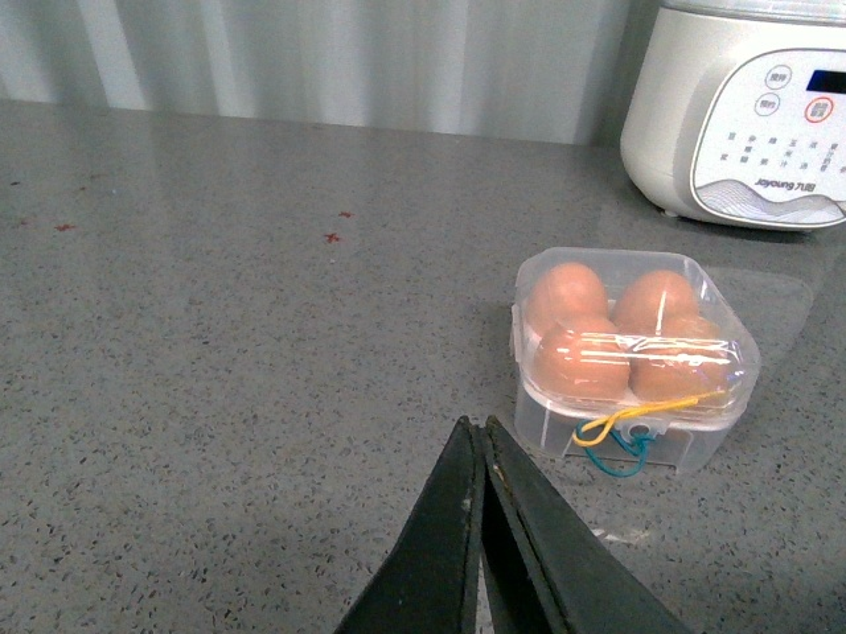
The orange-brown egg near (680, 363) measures 3.6 cm across.
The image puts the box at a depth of 22.1 cm.
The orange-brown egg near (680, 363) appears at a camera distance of 21.2 cm.
